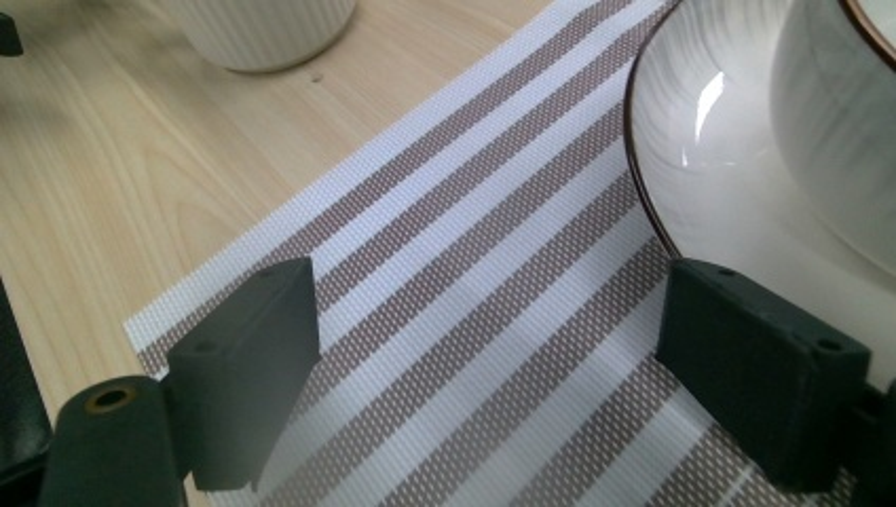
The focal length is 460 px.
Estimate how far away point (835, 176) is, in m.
0.094
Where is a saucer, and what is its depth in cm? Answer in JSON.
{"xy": [736, 220], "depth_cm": 13.9}
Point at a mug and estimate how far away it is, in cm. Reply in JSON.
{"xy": [252, 36], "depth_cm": 19.6}
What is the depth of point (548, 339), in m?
0.138
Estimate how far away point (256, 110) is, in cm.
20.6
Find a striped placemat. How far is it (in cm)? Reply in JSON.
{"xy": [493, 398], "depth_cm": 13.2}
